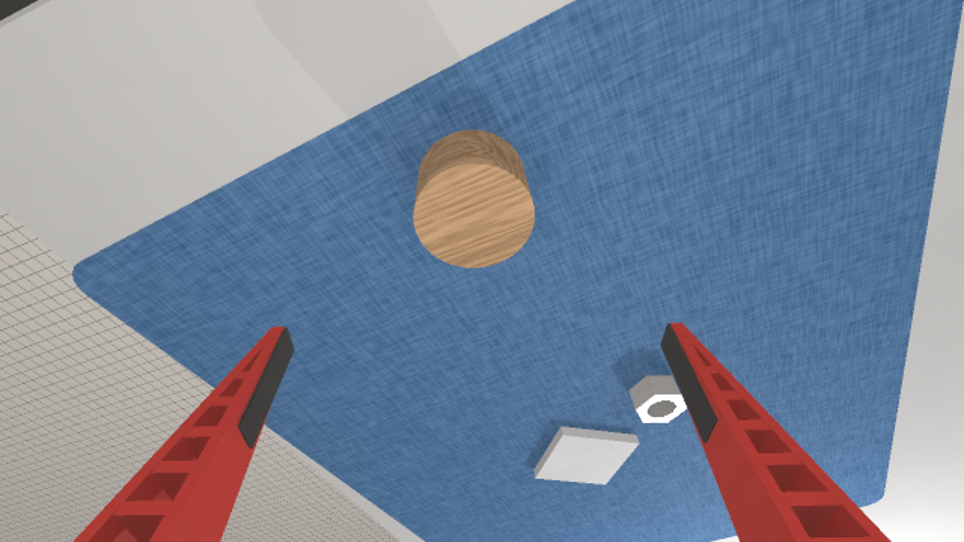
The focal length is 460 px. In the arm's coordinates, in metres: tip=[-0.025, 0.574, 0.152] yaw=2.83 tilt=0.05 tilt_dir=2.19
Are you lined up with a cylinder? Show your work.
Cylinder: at (473, 200)
Spot straight below the gripper: (469, 188)
Error right in the picture ≈ 0.002 m
Error up in the picture ≈ -0.006 m
Picture right, in the arm's axes = (cos(yaw), sin(yaw)) = (cos(2.83), sin(2.83)) = (-0.952, 0.307)
Picture up, in the arm's axes = (-sin(yaw), cos(yaw)) = (-0.307, -0.952)
Move = error right × picture right + error up × picture up = 0.002 × (-0.952, 0.307) + (-0.006) × (-0.307, -0.952) = (0.000, 0.006) m
Target = tip + move = (-0.025, 0.574) + (0.000, 0.006) = (-0.025, 0.580) m
Distance to move = √(0.000² + 0.006²) = 0.006 m
Lined up (within 0.02 m)? 0.006 < 0.02, so yes
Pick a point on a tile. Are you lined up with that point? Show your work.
Tile: at (585, 455)
Spot straight below the gripper: (469, 188)
Error right in the picture ≈ 0.091 m
Error up in the picture ≈ -0.259 m
Picture right, in the arm's axes = (cos(yaw), sin(yaw)) = (cos(2.83), sin(2.83)) = (-0.952, 0.307)
Picture up, in the arm's axes = (-sin(yaw), cos(yaw)) = (-0.307, -0.952)
Move = error right × picture right + error up × picture up = 0.091 × (-0.952, 0.307) + (-0.259) × (-0.307, -0.952) = (-0.007, 0.275) m
Target = tip + move = (-0.025, 0.574) + (-0.007, 0.275) = (-0.032, 0.849) m
Distance to move = √((-0.007)² + 0.275²) = 0.275 m
Lined up (within 0.02 m)? 0.275 ≥ 0.02, so no
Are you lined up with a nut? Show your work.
Nut: at (657, 392)
Spot straight below the gripper: (469, 188)
Error right in the picture ≈ 0.127 m
Error up in the picture ≈ -0.169 m
Picture right, in the arm's axes = (cos(yaw), sin(yaw)) = (cos(2.83), sin(2.83)) = (-0.952, 0.307)
Picture up, in the arm's axes = (-sin(yaw), cos(yaw)) = (-0.307, -0.952)
Move = error right × picture right + error up × picture up = 0.127 × (-0.952, 0.307) + (-0.169) × (-0.307, -0.952) = (-0.069, 0.200) m
Target = tip + move = (-0.025, 0.574) + (-0.069, 0.200) = (-0.094, 0.774) m
Distance to move = √((-0.069)² + 0.200²) = 0.212 m
Lined up (within 0.02 m)? 0.212 ≥ 0.02, so no
